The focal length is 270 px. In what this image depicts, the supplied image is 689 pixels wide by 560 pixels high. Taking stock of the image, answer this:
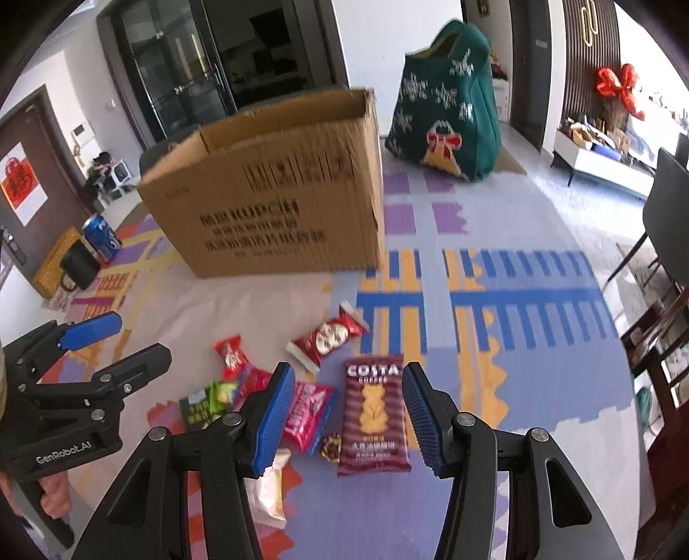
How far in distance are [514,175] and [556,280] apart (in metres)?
0.22

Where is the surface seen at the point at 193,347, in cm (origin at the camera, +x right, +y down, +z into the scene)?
(-16.3, 5.4, 24.2)

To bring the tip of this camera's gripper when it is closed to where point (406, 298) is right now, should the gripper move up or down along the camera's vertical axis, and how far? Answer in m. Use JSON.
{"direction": "up", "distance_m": 0.035}

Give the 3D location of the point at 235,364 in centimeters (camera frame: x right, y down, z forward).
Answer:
(-9.9, 5.9, 21.1)

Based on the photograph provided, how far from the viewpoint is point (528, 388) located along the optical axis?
0.545 feet

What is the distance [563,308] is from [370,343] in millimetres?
196

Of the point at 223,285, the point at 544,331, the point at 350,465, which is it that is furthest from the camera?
the point at 223,285

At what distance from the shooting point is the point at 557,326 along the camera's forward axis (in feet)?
0.62

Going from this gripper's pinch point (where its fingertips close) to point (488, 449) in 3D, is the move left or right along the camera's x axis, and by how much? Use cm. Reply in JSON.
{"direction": "right", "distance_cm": 3.9}

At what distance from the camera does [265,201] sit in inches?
7.77

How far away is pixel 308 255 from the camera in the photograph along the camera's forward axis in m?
0.25

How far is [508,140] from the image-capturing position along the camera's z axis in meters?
2.06

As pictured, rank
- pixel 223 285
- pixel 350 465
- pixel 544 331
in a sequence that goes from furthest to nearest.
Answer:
pixel 223 285 → pixel 544 331 → pixel 350 465

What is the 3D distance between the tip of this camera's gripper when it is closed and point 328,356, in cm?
8.8

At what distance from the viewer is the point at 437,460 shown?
0.218 feet

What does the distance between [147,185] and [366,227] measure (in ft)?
0.69

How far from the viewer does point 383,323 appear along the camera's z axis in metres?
0.23

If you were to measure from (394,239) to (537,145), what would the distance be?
2.93m

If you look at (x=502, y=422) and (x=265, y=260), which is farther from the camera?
(x=265, y=260)

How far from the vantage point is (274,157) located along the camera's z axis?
0.16 m

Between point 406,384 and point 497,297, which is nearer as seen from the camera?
point 406,384

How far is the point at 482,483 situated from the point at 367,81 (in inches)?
57.58

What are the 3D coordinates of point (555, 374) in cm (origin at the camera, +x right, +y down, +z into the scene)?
(17.4, 6.6, 16.5)

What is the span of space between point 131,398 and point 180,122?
1964 millimetres

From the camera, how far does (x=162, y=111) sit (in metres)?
1.19

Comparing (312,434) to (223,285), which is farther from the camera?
(223,285)

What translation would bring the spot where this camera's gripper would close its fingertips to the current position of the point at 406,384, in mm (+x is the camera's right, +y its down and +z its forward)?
(24, 2, -19)
